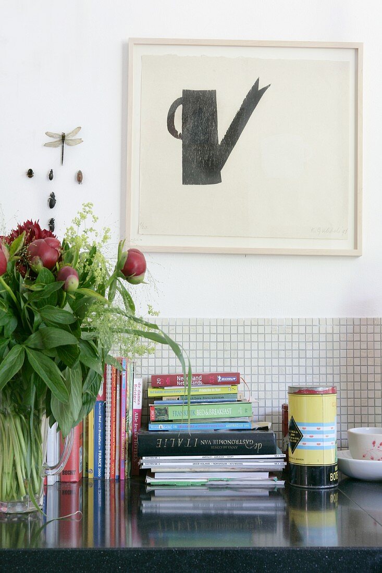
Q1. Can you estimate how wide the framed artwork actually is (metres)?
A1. 0.59

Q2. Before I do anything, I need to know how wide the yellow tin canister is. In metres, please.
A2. 0.10

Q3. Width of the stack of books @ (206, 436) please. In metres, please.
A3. 0.31

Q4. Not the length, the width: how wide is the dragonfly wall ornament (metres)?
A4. 0.10

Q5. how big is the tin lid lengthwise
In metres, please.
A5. 0.10

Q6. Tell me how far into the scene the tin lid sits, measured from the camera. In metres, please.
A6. 1.75

